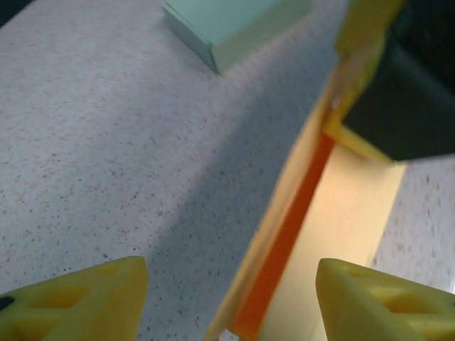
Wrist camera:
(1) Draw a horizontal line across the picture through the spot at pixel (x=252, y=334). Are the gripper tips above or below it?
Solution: Above
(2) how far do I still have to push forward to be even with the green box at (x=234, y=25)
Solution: Approx. 26.8 centimeters
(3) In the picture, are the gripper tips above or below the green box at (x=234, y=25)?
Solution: Below
